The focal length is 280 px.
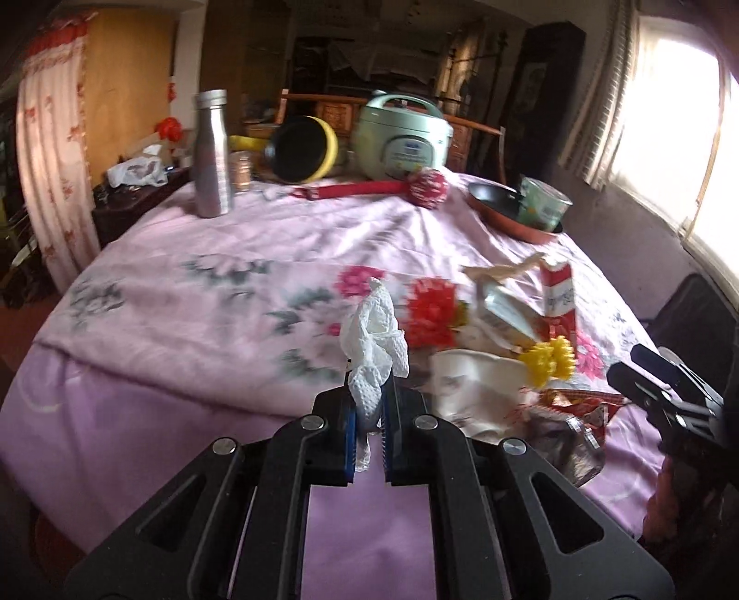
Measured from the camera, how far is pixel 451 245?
433mm

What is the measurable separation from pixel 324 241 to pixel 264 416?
24.9cm

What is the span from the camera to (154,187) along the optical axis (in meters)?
1.304

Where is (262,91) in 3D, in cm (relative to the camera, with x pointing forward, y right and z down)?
(203.5, -101.1, -192.5)

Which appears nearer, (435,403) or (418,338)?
(435,403)

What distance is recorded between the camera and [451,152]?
119.0cm

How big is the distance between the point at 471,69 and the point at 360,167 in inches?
104.88

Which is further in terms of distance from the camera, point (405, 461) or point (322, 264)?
point (322, 264)

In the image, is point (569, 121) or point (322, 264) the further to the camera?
point (569, 121)

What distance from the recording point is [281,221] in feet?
1.333

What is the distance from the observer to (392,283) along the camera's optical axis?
326 mm

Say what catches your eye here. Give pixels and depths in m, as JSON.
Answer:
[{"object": "yellow-rimmed pan", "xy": [303, 148], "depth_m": 0.516}, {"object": "steel bottle", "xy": [214, 157], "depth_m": 0.353}, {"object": "green rice cooker", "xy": [402, 136], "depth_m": 0.499}, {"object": "red brush", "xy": [393, 187], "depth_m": 0.516}, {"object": "pink floral cloth", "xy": [185, 286], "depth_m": 0.264}, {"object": "crumpled white paper tissue", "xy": [377, 342], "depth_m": 0.109}]

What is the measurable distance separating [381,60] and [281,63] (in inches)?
87.39

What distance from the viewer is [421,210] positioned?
0.497 m

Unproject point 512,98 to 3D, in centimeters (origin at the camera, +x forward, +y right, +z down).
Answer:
(153.0, 106.0, -145.9)

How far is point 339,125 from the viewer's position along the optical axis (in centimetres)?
111.2

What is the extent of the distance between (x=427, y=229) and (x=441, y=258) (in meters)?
0.074

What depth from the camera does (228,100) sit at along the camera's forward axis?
5.404 ft
